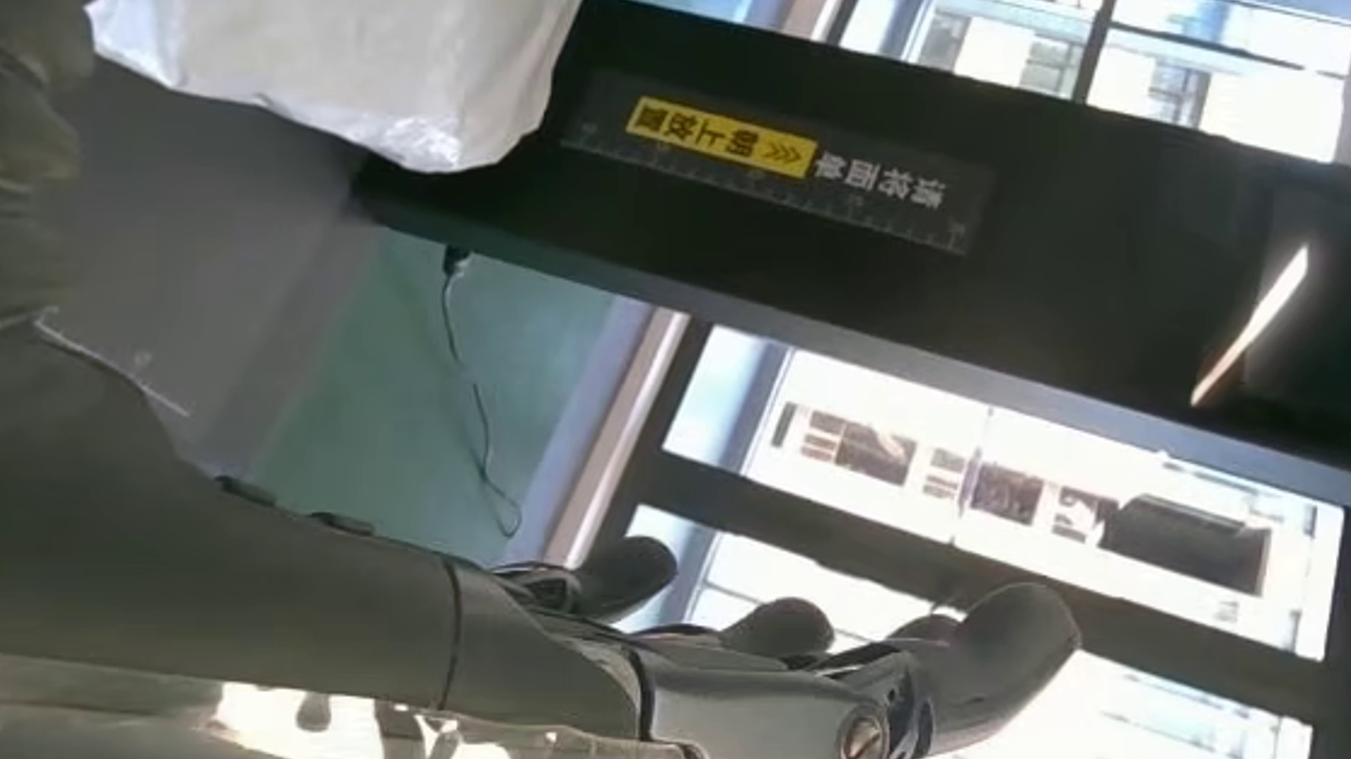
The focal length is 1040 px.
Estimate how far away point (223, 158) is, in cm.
41.0
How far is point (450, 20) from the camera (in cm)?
38.7
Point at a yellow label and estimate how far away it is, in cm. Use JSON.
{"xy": [728, 138], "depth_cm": 48.5}
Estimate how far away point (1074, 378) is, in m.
0.436
